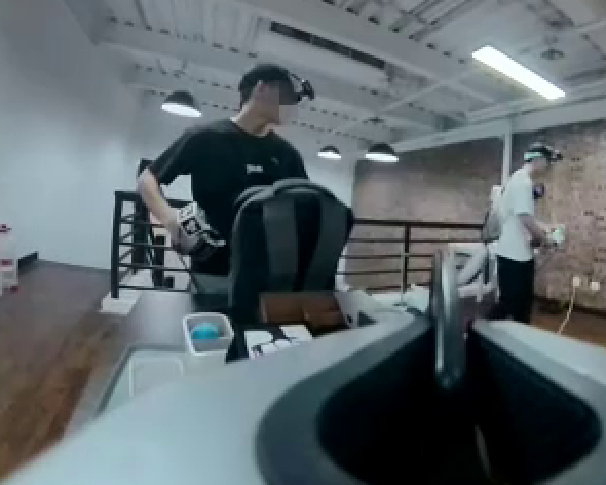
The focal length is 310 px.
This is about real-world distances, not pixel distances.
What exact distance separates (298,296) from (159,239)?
4.558 metres

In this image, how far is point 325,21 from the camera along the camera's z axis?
8.059 ft

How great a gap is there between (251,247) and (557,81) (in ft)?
13.102

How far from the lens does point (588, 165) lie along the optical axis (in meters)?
2.366

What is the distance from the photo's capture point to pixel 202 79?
4.790m

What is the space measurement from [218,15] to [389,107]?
245.5 centimetres

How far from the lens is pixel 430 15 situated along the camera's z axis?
85.47 inches

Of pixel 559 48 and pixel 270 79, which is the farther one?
pixel 559 48

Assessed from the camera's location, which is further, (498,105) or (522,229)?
(498,105)

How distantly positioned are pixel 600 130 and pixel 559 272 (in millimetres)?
1827

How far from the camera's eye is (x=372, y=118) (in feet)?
14.983

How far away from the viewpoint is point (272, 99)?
3.653ft

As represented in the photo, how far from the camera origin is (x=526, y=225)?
5.533ft

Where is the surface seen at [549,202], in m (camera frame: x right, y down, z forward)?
(2.932, -0.383, 2.923)

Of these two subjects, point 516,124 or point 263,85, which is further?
point 516,124

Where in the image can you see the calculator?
(444, 319)

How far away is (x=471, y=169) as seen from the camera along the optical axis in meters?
4.023

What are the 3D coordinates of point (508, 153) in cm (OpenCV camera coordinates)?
(267.6, -115.2, 336.6)
